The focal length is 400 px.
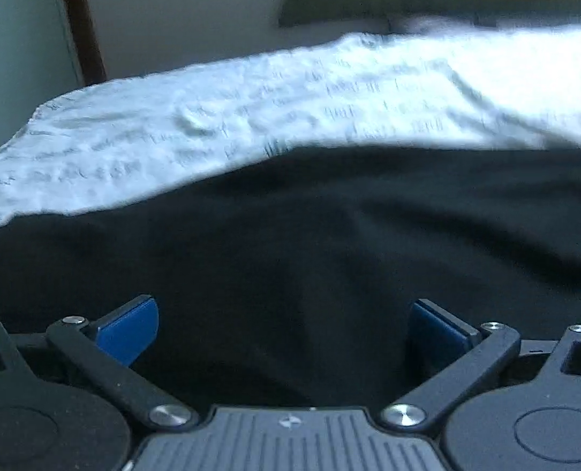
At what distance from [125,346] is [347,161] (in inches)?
7.38

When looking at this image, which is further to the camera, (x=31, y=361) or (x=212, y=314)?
(x=212, y=314)

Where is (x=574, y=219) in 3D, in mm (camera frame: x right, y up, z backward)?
(157, 6, -180)

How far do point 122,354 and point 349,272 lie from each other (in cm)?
11.0

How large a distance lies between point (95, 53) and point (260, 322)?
5.231 ft

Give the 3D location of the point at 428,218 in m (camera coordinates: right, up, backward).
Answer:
(0.071, 0.008, -0.197)

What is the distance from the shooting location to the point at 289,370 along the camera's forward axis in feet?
0.492

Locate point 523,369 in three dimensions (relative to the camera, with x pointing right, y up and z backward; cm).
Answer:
(5.8, -3.5, -8.4)

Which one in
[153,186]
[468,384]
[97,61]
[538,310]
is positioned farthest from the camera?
[97,61]

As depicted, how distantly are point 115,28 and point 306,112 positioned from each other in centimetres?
135.0

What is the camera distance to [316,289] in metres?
0.181

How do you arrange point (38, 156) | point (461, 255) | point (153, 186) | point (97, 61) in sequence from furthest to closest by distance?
point (97, 61)
point (38, 156)
point (153, 186)
point (461, 255)

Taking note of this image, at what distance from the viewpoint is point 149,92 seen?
1.864ft

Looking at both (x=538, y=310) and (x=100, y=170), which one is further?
(x=100, y=170)

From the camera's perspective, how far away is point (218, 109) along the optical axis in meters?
0.448

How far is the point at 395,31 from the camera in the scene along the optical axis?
46.43 inches

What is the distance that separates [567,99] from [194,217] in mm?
422

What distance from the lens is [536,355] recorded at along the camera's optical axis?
0.271 feet

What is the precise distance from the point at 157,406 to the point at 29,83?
1.318 m

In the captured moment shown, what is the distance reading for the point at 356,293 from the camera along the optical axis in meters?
0.175

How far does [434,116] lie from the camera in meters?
0.347

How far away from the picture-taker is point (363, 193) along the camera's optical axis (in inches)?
8.81

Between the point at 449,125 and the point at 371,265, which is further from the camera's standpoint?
the point at 449,125
